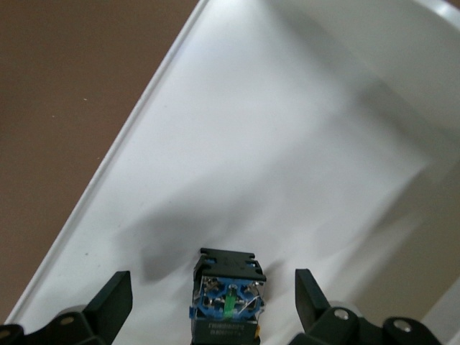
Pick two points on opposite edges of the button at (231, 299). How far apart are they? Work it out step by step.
True size ≈ 3.8 cm
Edge pixels: (192, 295), (265, 303)
Apparent size = √((265 - 192)² + (303 - 295)²) = 73 px
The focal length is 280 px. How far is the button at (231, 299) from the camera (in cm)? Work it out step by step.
Depth = focal length × true size / apparent size = 280 × 3.8 / 73 = 14.6 cm
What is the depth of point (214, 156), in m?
0.154
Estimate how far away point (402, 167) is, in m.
0.166
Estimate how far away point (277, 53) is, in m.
0.144
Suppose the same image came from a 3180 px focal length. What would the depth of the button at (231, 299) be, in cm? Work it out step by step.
Depth = focal length × true size / apparent size = 3180 × 3.8 / 73 = 165.5 cm
